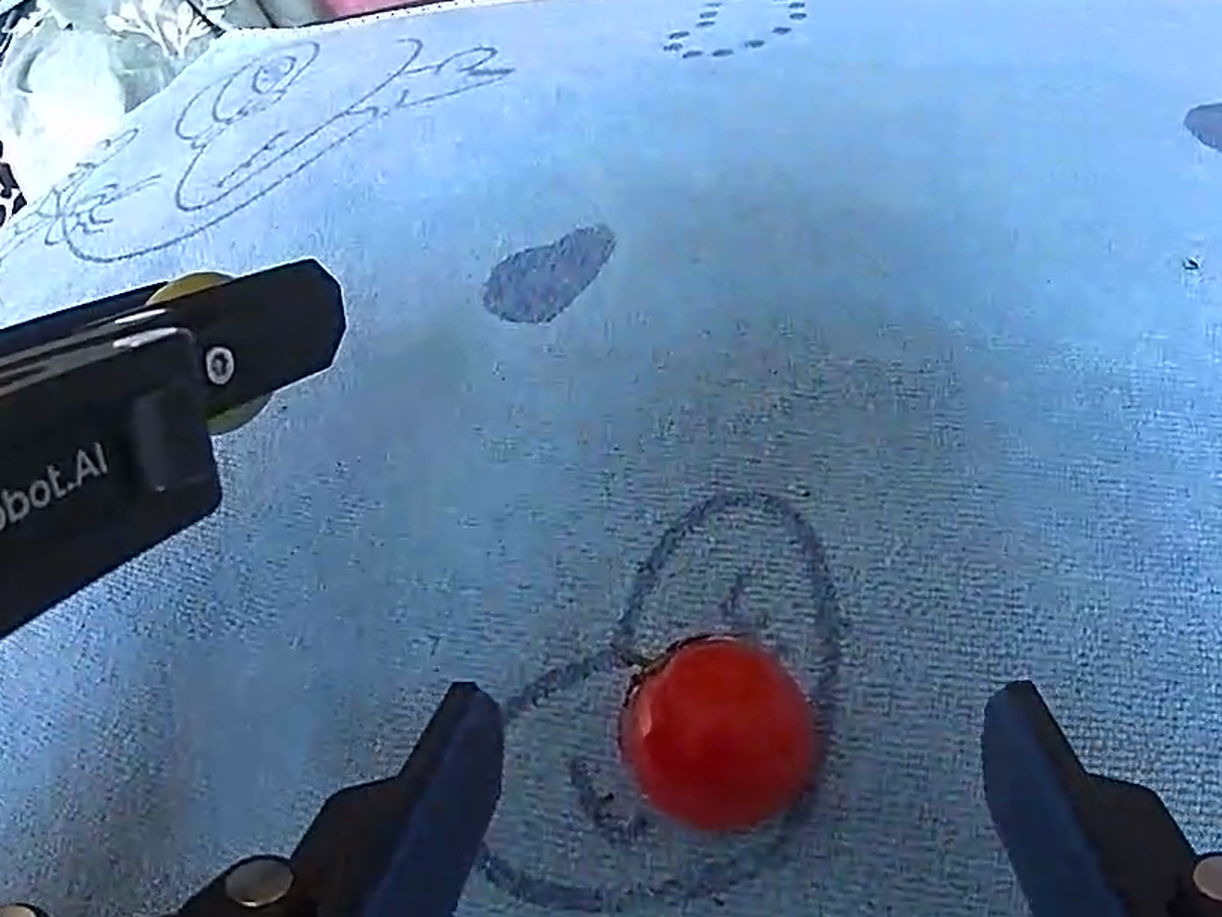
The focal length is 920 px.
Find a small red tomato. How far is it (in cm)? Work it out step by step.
Location: (715, 726)
Edge pixels: (670, 652), (765, 818)
Apparent size = sqrt((765 - 670)^2 + (818 - 652)^2) = 191 px
True size ≈ 2.7 cm
Depth = focal length * true size / apparent size = 920 * 2.7 / 191 = 13.0 cm
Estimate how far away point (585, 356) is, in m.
0.20
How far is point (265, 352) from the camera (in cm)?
12.5
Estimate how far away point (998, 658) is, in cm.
14.2
